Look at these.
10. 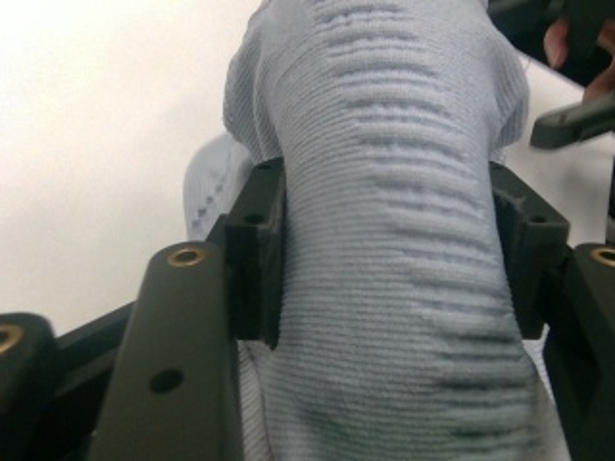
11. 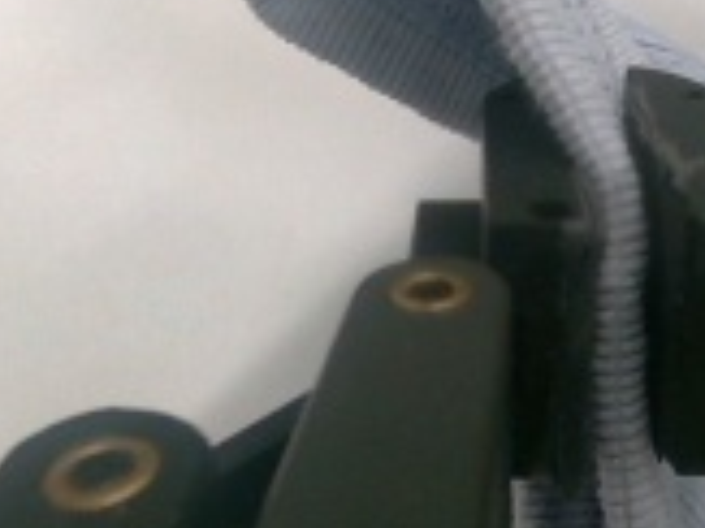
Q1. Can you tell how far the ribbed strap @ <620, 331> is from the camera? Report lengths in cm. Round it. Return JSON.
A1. {"result_cm": 9}

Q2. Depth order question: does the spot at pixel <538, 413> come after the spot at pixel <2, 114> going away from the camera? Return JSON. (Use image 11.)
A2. {"result": false}

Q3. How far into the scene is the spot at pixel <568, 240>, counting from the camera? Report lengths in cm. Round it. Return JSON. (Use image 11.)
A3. {"result_cm": 9}

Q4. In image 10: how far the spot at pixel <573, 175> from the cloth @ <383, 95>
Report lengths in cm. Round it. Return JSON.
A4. {"result_cm": 31}

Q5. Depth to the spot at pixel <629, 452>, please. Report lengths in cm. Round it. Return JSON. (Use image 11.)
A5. {"result_cm": 9}

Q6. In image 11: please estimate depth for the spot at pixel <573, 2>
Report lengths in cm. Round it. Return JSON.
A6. {"result_cm": 10}

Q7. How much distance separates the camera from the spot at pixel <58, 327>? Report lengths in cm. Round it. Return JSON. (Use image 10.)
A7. {"result_cm": 18}

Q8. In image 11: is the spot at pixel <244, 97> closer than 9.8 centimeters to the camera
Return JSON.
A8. {"result": false}

